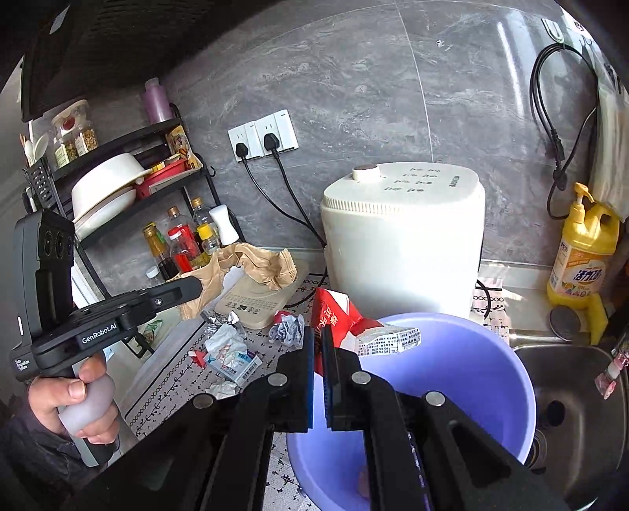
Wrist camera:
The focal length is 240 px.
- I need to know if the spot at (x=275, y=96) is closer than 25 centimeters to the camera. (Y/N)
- N.
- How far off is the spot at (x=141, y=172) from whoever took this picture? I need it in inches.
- It's 14.4 inches away.
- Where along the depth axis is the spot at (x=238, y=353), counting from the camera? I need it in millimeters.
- Roughly 398 millimeters from the viewpoint.
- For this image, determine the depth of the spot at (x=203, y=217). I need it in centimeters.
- Approximately 60.8 centimeters.
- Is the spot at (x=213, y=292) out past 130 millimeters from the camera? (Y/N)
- Y.
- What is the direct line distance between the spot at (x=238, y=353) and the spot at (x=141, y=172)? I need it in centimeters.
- Straight line: 40.9 centimeters.
